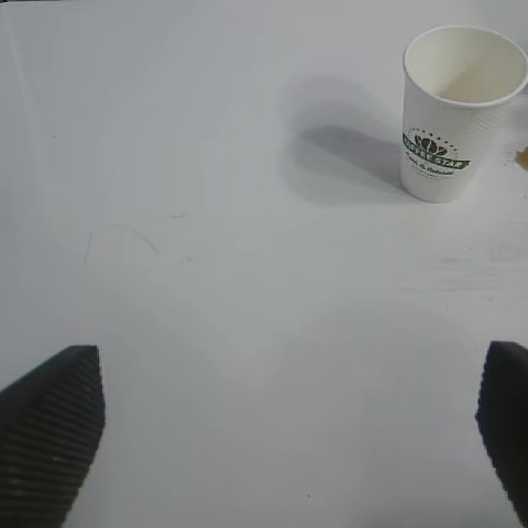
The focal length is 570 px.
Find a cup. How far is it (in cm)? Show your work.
Position in the image: (464, 70)
Opposite edges: (402, 181), (487, 29)
Span in the image = √((487 − 402)² + (181 − 29)²) = 174 px
True span ≈ 13.2 cm
Depth = focal length × true span / span in the image = 570 × 13.2 / 174 = 43.2 cm
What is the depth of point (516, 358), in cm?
10.9
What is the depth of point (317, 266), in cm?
44.8
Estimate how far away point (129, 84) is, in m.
0.58
